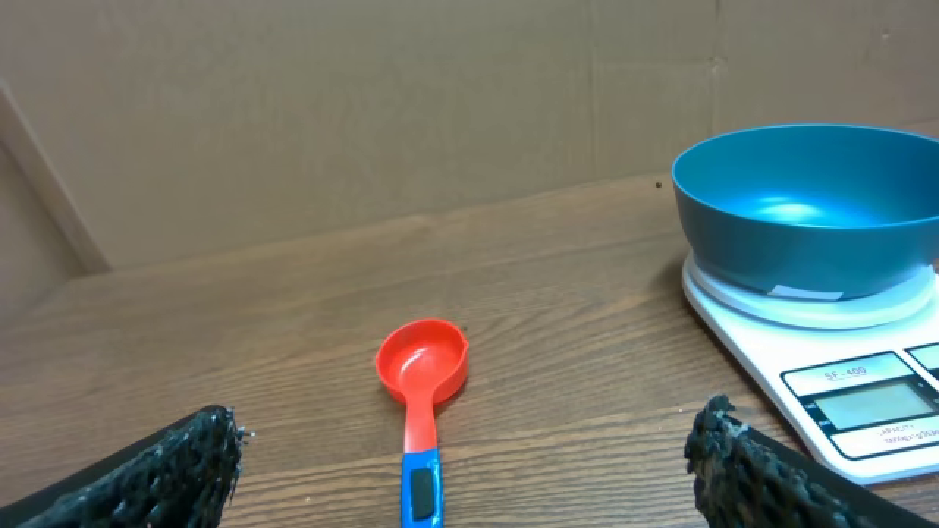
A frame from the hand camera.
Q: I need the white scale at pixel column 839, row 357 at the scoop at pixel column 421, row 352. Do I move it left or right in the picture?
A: Left
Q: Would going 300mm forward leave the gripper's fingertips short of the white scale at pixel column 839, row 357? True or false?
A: False
